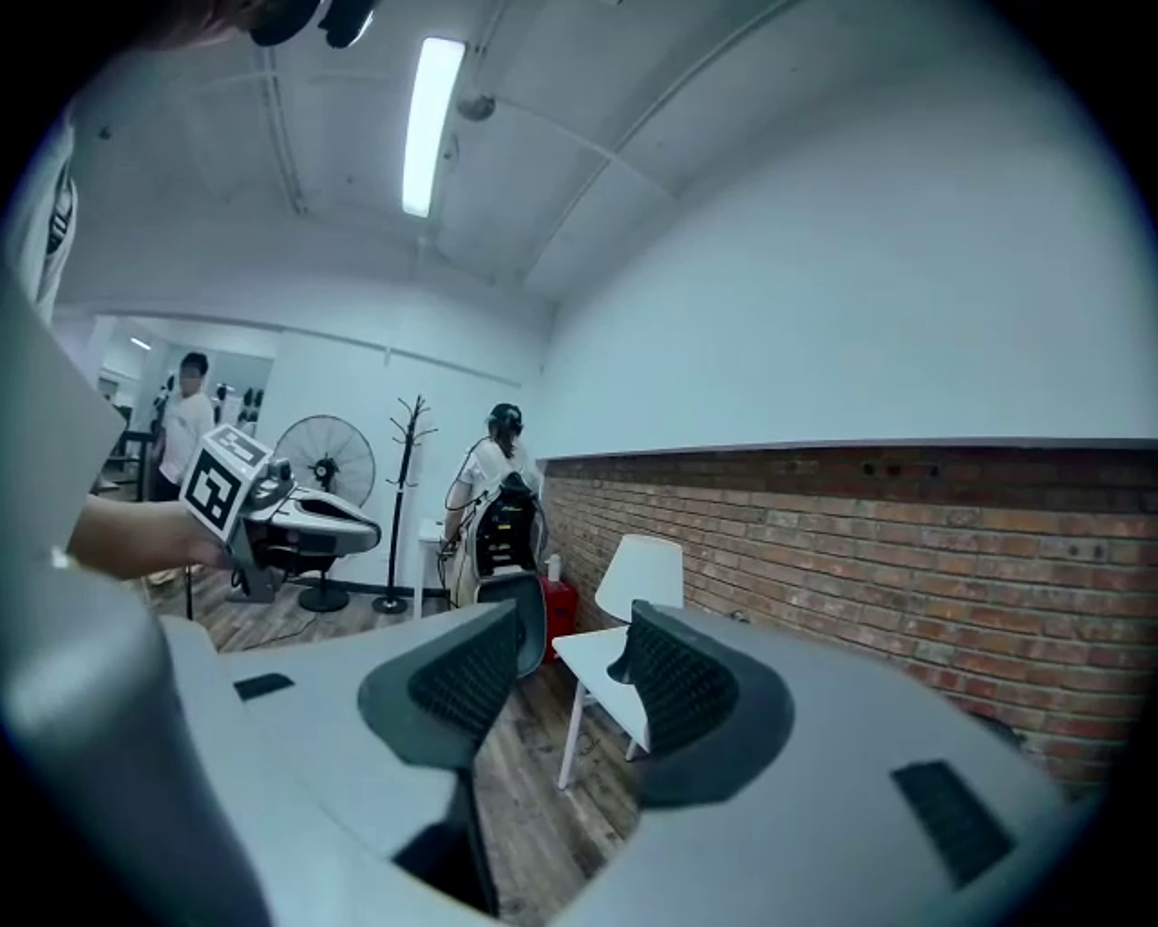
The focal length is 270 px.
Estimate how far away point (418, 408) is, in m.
2.047
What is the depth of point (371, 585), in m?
1.883
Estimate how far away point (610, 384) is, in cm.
155.9
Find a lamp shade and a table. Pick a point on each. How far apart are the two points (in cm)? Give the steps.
Lamp shade: at (650, 569), depth: about 57.3 cm
Table: at (588, 650), depth: about 71.1 cm
Offset across the image: about 34.0 cm
Depth offset = 71.1 - 57.3 = 13.8 cm
Total distance = sqrt(offset across the image^2 + depth offset^2) = sqrt(34.0^2 + 13.8^2) = 36.7 cm
